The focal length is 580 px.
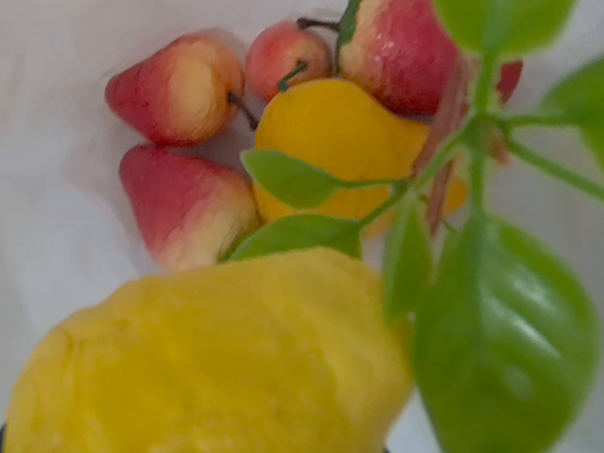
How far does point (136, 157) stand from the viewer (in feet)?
0.84

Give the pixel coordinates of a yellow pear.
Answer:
[333, 141]

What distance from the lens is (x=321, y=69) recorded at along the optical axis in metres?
0.26

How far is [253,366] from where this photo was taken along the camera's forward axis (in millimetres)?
80

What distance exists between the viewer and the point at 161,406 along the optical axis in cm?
7.4

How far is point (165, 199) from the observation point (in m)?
0.24

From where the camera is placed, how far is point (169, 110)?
25.0 centimetres

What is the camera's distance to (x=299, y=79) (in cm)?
25.4

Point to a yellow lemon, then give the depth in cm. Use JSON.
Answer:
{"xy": [199, 438], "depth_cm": 7.2}

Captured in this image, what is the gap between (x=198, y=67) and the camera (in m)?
0.25

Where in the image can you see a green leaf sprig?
[505, 347]
